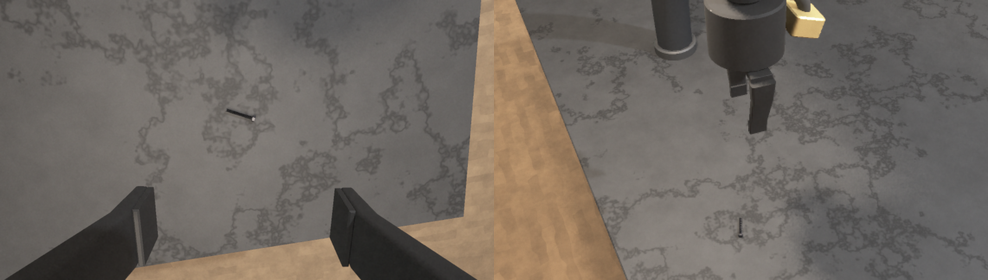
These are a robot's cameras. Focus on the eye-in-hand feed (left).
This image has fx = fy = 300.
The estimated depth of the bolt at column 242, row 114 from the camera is 32.8 centimetres.
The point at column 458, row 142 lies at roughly 35.3 centimetres from the camera.
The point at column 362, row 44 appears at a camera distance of 31.5 centimetres.
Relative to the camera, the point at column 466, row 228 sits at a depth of 133.2 centimetres.
